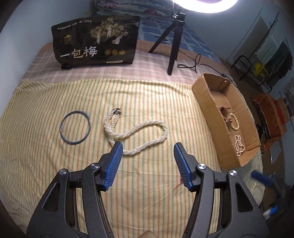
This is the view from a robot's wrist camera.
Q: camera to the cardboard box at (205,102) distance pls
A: 25.4 centimeters
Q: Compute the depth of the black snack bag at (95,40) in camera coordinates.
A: 22.1 centimeters
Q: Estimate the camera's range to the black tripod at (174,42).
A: 27.3 centimeters
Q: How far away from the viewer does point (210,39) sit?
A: 128.2 centimeters
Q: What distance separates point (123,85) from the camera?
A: 26.2 centimeters
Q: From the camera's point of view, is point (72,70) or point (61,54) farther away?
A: Point (72,70)
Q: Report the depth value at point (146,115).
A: 23.9 centimeters
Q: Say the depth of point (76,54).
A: 22.9 centimeters
